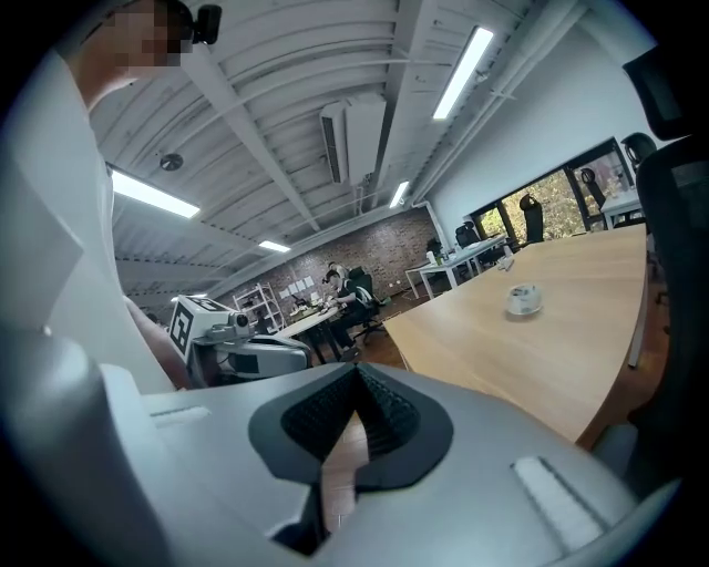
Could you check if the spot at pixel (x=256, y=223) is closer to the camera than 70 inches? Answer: no
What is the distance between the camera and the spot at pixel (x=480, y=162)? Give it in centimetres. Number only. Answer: 237.7
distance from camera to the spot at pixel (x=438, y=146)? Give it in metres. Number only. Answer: 2.738
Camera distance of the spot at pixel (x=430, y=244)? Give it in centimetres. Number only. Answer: 411.7
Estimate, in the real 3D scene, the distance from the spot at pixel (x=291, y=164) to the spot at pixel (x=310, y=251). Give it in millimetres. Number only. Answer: 2719
